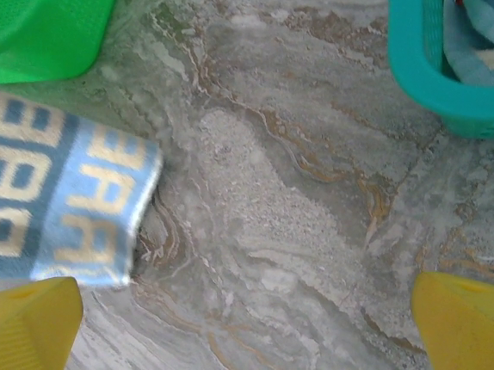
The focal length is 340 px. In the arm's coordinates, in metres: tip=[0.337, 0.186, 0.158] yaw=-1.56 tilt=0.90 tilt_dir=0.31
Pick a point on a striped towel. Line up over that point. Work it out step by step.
Striped towel: at (52, 189)
Spot straight below the gripper: (323, 298)
Offset right in the picture ≈ -0.166 m
Offset up in the picture ≈ 0.073 m
Picture right, in the arm's axes = (cos(yaw), sin(yaw)) = (cos(-1.56), sin(-1.56)) = (0.011, -1.000)
Picture up, in the arm's axes = (-sin(yaw), cos(yaw)) = (1.000, 0.011)
Move = offset right × picture right + offset up × picture up = -0.166 × (0.011, -1.000) + 0.073 × (1.000, 0.011) = (0.071, 0.167) m
New position = tip + move = (0.337, 0.186) + (0.071, 0.167) = (0.408, 0.353) m
Distance to move = √(0.071² + 0.167²) = 0.181 m
Lined up already (within 0.02 m)? 0.181 ≥ 0.02, so no
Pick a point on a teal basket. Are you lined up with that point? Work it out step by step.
Teal basket: at (422, 77)
Spot straight below the gripper: (323, 298)
Offset right in the picture ≈ 0.064 m
Offset up in the picture ≈ 0.078 m
Picture right, in the arm's axes = (cos(yaw), sin(yaw)) = (cos(-1.56), sin(-1.56)) = (0.011, -1.000)
Picture up, in the arm's axes = (-sin(yaw), cos(yaw)) = (1.000, 0.011)
Move = offset right × picture right + offset up × picture up = 0.064 × (0.011, -1.000) + 0.078 × (1.000, 0.011) = (0.079, -0.063) m
New position = tip + move = (0.337, 0.186) + (0.079, -0.063) = (0.416, 0.123) m
Distance to move = √(0.079² + (-0.063)²) = 0.101 m
Lined up (within 0.02 m)? 0.101 ≥ 0.02, so no
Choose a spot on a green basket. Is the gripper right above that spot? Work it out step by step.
Green basket: at (35, 17)
Spot straight below the gripper: (323, 298)
Offset right in the picture ≈ -0.195 m
Offset up in the picture ≈ 0.216 m
Picture right, in the arm's axes = (cos(yaw), sin(yaw)) = (cos(-1.56), sin(-1.56)) = (0.011, -1.000)
Picture up, in the arm's axes = (-sin(yaw), cos(yaw)) = (1.000, 0.011)
Move = offset right × picture right + offset up × picture up = -0.195 × (0.011, -1.000) + 0.216 × (1.000, 0.011) = (0.214, 0.197) m
New position = tip + move = (0.337, 0.186) + (0.214, 0.197) = (0.551, 0.383) m
Distance to move = √(0.214² + 0.197²) = 0.291 m
Lined up (within 0.02 m)? 0.291 ≥ 0.02, so no
